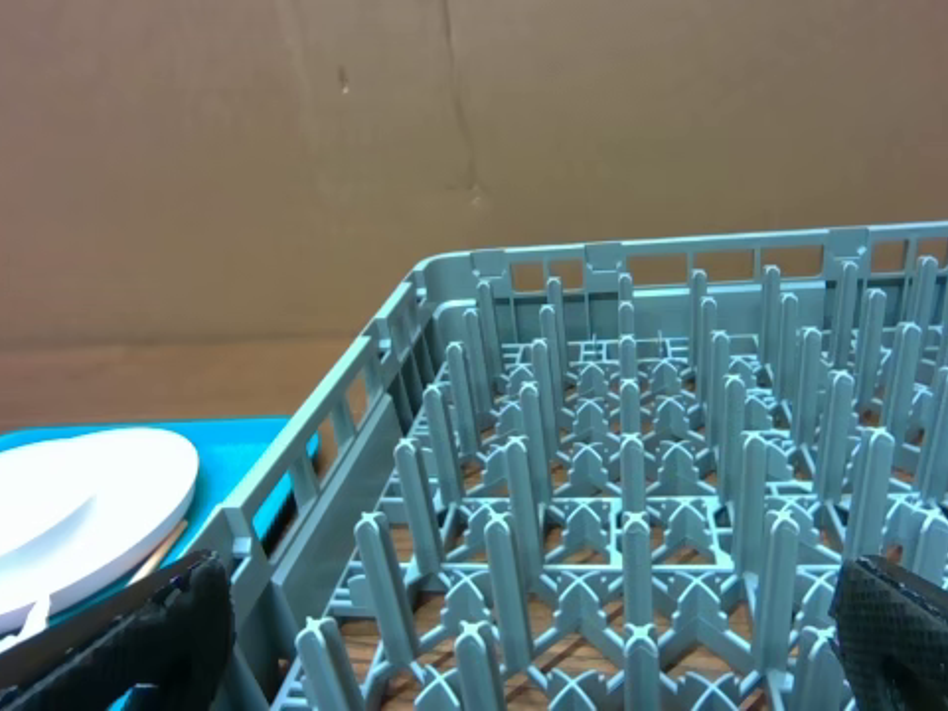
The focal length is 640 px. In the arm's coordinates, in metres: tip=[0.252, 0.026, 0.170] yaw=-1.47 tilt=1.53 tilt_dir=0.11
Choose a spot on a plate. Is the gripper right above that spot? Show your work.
Plate: pixel (26, 524)
Spot straight below the gripper: below the picture
Offset right in the picture ≈ -0.291 m
Offset up in the picture ≈ 0.193 m
Picture right, in the arm's axes = (cos(yaw), sin(yaw)) = (cos(-1.47), sin(-1.47)) = (0.101, -0.995)
Picture up, in the arm's axes = (-sin(yaw), cos(yaw)) = (0.995, 0.101)
Move = offset right * picture right + offset up * picture up = -0.291 * (0.101, -0.995) + 0.193 * (0.995, 0.101) = (0.163, 0.309) m
Target = tip + move = (0.252, 0.026) + (0.163, 0.309) = (0.415, 0.335) m
Distance to move = sqrt(0.163^2 + 0.309^2) = 0.349 m
Lined up (within 0.02 m)? 0.349 >= 0.02, so no
